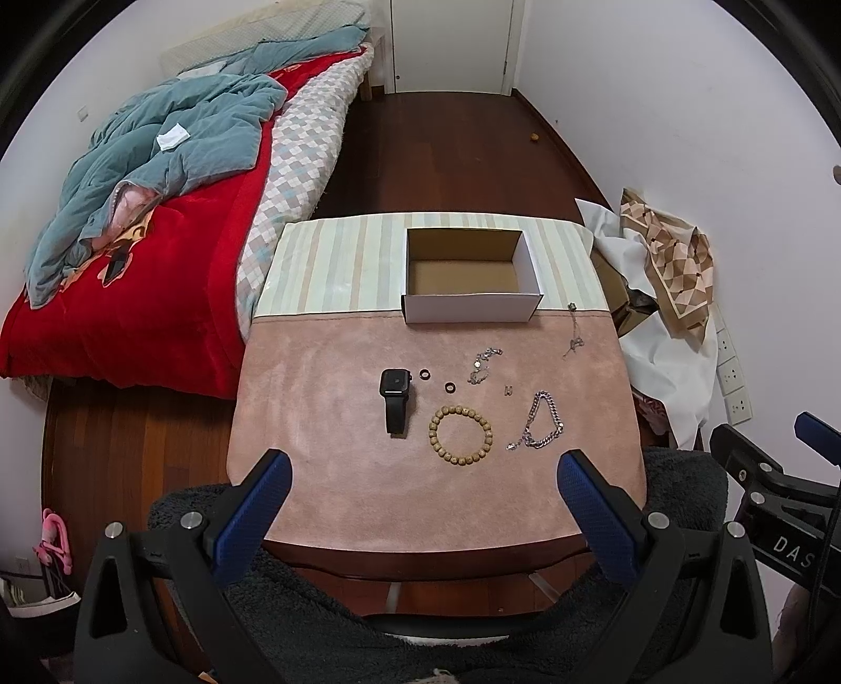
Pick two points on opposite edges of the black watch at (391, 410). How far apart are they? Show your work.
True size ≈ 7.7 cm
Edges: (389, 433), (397, 369)
Apparent size = √((397 - 389)² + (433 - 369)²) = 64 px
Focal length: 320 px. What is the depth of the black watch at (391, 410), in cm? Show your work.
Distance from the camera = focal length · true size / apparent size = 320 · 7.7 / 64 = 38.5 cm
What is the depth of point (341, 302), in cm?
47.0
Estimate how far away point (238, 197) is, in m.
0.51
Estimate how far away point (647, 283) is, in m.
0.79
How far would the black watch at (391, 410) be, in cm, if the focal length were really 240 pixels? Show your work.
Distance from the camera = focal length · true size / apparent size = 240 · 7.7 / 64 = 28.9 cm
